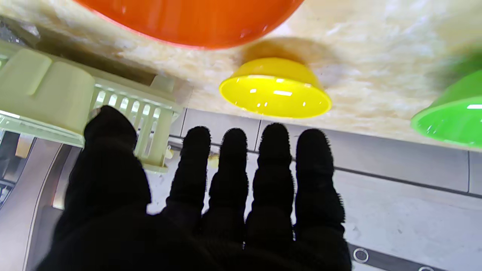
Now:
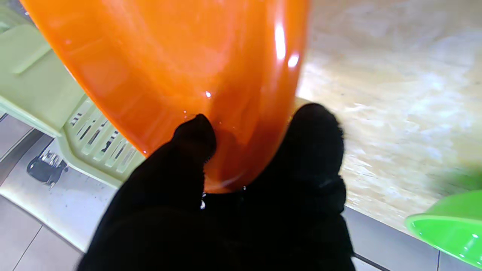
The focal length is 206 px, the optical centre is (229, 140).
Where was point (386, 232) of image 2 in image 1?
[409, 148]
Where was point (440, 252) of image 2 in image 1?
[467, 153]
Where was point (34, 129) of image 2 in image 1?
[62, 145]
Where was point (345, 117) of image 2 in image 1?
[329, 41]
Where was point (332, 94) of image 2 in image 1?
[308, 22]
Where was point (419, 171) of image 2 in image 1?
[416, 74]
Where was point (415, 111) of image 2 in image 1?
[390, 12]
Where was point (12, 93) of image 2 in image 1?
[34, 113]
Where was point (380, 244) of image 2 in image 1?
[405, 161]
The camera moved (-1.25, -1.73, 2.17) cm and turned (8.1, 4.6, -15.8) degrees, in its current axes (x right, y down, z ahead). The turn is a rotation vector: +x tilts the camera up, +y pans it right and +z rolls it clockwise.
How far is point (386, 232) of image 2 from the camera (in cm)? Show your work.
Same point in image 1: (409, 148)
Lens distortion: small
Without the rotation = (409, 148) rotated by (-8.1, -4.6, 15.8) degrees = (374, 221)
Disparity in x = 374 − 386 = -12 px
Pixels from centre = 374 − 229 = 145 px
Depth = (focal length × move right − pixels from centre × move ahead) / disparity = (206 × (-1.25) − 145 × 2.17) / (-12) = (-257.5 − 314.65) / (-12) = -572.15 / (-12) = 47.7 cm
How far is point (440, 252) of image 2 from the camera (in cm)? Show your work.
Same point in image 1: (467, 153)
Lens distortion: too large to triangulate
Depth by eye ≈ 46.3 cm
